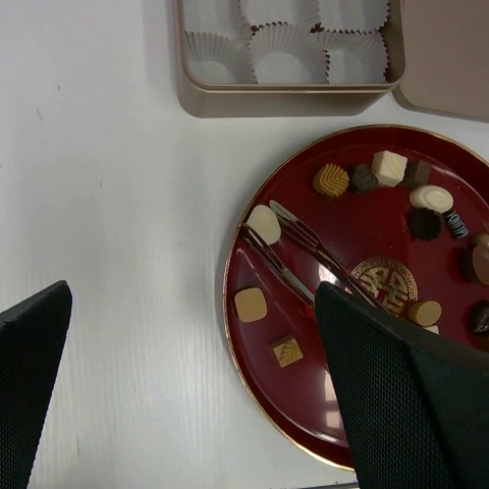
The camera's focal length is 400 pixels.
Question: Left or right: which direction should I push the lid to widen its gap from the photo's centre line?
Answer: right

Question: Is the right half of the image free of the lid?
Answer: no

